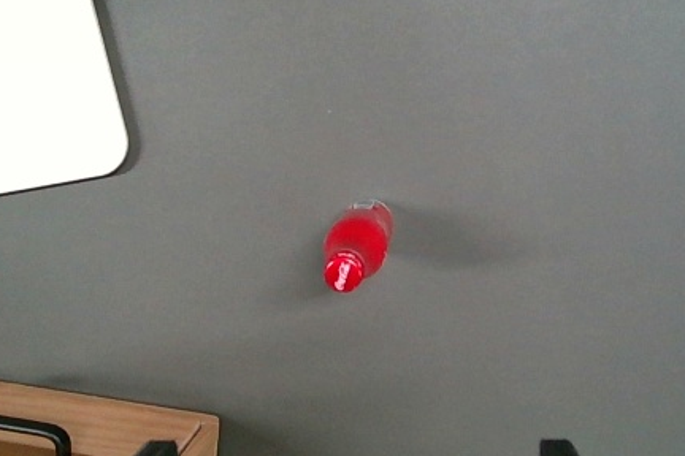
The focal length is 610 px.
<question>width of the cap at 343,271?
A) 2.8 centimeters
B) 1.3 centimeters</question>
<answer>A</answer>
